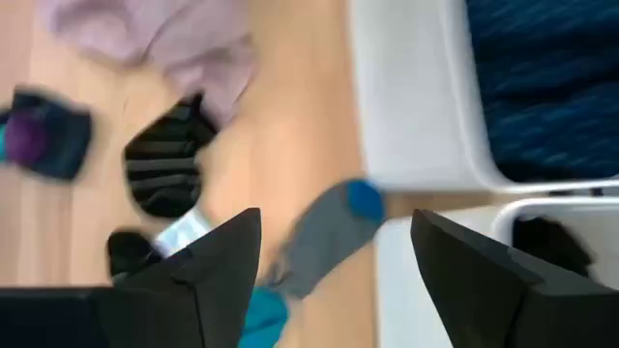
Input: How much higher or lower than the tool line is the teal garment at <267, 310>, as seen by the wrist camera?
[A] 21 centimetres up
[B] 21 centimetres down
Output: B
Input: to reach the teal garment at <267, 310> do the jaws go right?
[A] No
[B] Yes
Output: A
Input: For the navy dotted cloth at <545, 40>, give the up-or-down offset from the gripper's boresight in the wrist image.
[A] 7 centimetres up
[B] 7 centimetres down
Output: A
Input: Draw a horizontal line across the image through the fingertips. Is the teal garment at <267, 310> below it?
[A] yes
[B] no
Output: A
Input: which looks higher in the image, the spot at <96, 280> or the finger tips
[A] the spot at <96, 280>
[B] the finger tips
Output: B
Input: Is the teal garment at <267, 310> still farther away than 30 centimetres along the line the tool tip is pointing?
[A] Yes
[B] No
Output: B
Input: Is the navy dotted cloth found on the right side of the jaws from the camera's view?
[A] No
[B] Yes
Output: B
